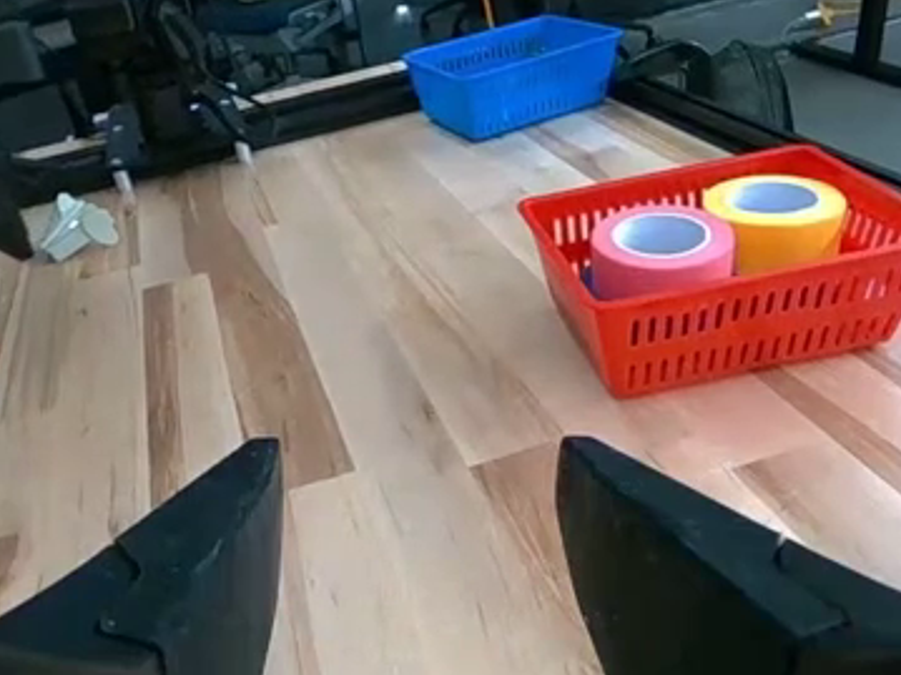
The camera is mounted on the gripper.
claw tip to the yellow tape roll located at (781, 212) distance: 33.2 cm
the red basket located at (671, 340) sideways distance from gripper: right by 12.3 cm
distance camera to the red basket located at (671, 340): 33.9 cm
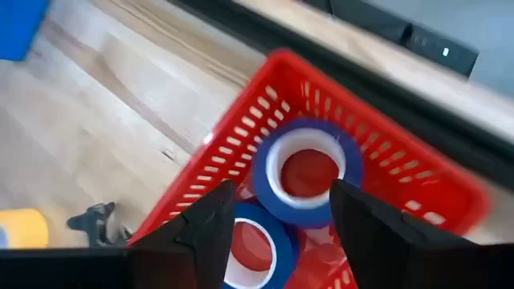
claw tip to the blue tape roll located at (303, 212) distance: 4.0 cm
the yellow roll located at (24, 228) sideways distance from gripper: left by 22.0 cm
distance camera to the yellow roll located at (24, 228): 22.9 cm
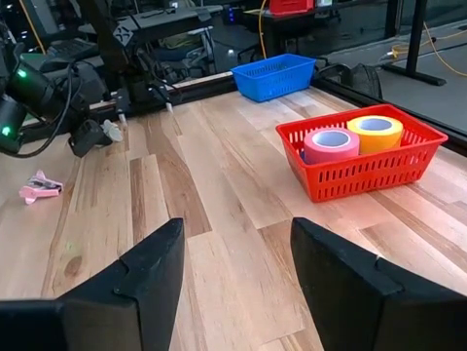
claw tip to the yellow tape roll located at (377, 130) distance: 33.1 cm
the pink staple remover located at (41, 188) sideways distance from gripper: left by 26.5 cm
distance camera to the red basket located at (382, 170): 33.7 cm
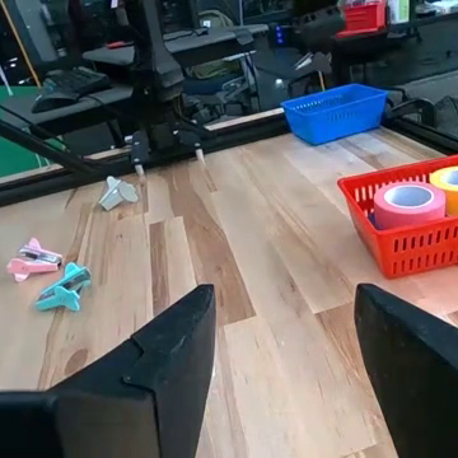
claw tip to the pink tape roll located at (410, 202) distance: 29.6 cm
